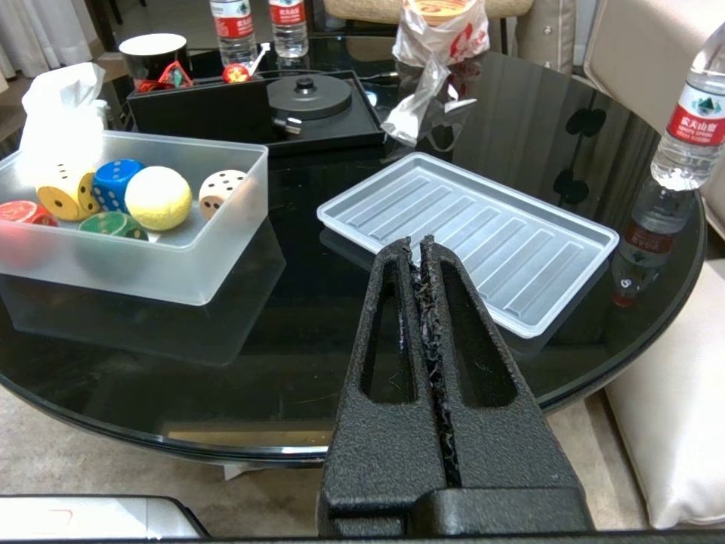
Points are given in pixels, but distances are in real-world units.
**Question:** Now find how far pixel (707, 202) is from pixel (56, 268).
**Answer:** 113.7 centimetres

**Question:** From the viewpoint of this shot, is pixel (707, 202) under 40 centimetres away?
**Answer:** no

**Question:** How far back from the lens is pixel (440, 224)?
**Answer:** 52.0 centimetres

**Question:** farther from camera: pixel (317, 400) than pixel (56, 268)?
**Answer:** no

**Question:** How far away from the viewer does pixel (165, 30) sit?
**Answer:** 230.3 centimetres

